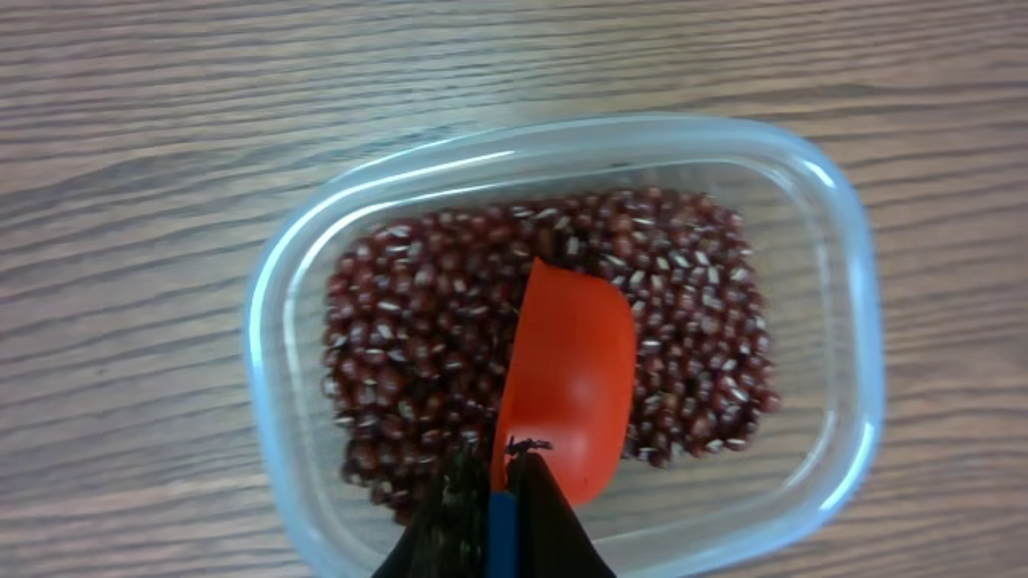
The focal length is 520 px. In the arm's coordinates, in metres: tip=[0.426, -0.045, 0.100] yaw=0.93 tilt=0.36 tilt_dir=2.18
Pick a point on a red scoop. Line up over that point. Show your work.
Red scoop: at (572, 378)
Where the gripper would land: (486, 390)
Gap right in the picture ≈ 0.019 m
Gap up in the picture ≈ 0.010 m
Picture right, in the arm's axes = (cos(yaw), sin(yaw)) = (cos(0.93), sin(0.93)) = (0.598, 0.802)
Picture up, in the arm's axes = (-sin(yaw), cos(yaw)) = (-0.802, 0.598)
Move = gap right × picture right + gap up × picture up = 0.019 × (0.598, 0.802) + 0.010 × (-0.802, 0.598) = (0.003, 0.021) m
Goal = tip + move = (0.426, -0.045) + (0.003, 0.021) = (0.429, -0.024) m
Distance to move = √(0.003² + 0.021²) = 0.021 m
Lined up before the move (within 0.02 m)? 0.021 ≥ 0.02, so no
